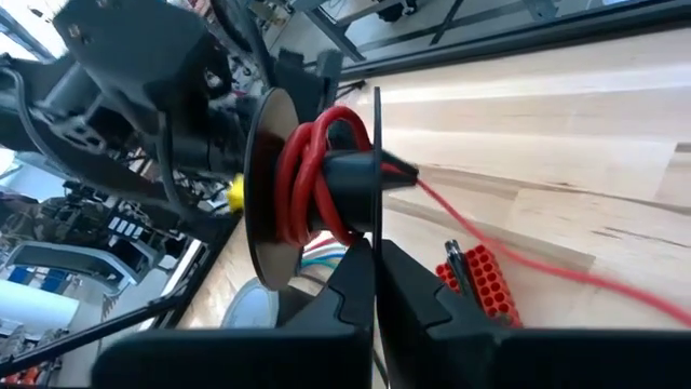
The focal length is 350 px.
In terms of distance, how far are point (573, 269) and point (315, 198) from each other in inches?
7.92

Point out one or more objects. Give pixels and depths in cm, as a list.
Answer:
- small black spool [324,178]: 11.4 cm

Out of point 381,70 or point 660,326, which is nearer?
point 660,326

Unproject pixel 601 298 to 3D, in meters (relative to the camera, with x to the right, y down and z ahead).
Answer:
(0.155, 0.065, 0.208)

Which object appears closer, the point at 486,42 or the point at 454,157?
the point at 454,157

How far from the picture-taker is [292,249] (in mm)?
128

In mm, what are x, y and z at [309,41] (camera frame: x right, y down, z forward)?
(-351, -1518, 3539)

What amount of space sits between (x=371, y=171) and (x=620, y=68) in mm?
278

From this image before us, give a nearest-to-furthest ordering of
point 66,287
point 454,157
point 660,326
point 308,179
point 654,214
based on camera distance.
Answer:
point 308,179 < point 660,326 < point 654,214 < point 454,157 < point 66,287

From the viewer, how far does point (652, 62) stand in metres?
0.256

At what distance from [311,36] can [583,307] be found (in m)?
3.792

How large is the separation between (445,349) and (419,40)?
2.264 m

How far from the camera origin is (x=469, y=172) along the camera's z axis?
0.331 m

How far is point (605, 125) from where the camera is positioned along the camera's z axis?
0.258 m

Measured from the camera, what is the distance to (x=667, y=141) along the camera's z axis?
0.735ft

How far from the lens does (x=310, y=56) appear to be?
130.75 inches

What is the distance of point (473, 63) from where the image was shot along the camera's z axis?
0.406 meters

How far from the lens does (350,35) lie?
9.650ft
